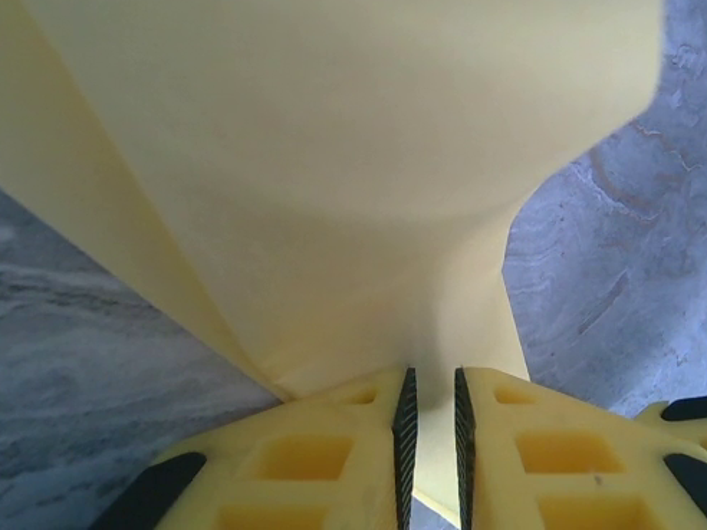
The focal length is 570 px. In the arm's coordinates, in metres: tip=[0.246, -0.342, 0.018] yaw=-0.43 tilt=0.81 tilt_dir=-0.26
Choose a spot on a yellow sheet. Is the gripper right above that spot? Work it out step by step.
Yellow sheet: pixel (318, 56)
Where the gripper would land: (415, 386)
Offset right in the image ≈ -0.016 m
Offset up in the image ≈ 0.056 m
Image right, in the arm's axes = (cos(yaw), sin(yaw)) = (cos(-0.43), sin(-0.43)) = (0.909, -0.417)
Image up, in the arm's axes = (-sin(yaw), cos(yaw)) = (0.417, 0.909)
Move = offset right × image right + offset up × image up = -0.016 × (0.909, -0.417) + 0.056 × (0.417, 0.909) = (0.009, 0.058) m
Target = tip + move = (0.246, -0.342) + (0.009, 0.058) = (0.255, -0.284) m
Distance to move = √(0.009² + 0.058²) = 0.059 m
Lined up (within 0.02 m)? 0.059 ≥ 0.02, so no
